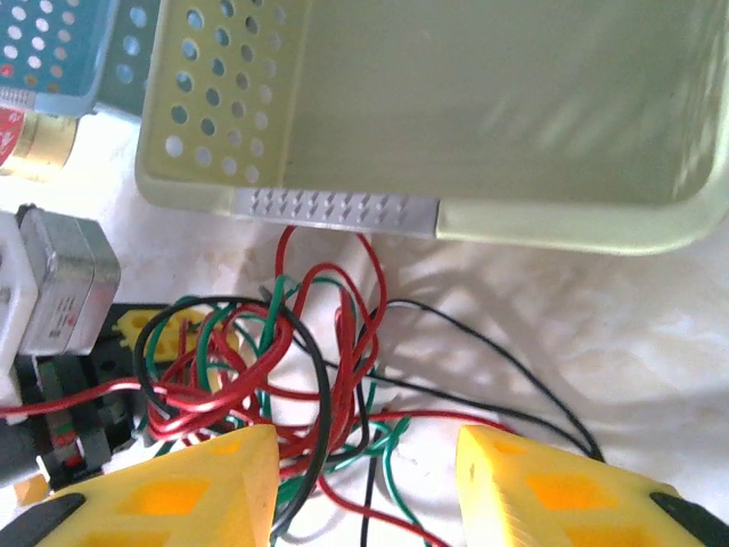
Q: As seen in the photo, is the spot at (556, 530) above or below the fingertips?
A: below
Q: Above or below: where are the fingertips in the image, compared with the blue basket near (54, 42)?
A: below
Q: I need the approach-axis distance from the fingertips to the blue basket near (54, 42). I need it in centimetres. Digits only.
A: 34.3
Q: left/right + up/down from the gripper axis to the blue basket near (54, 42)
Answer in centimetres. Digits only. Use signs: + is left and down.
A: (25.3, -8.8)
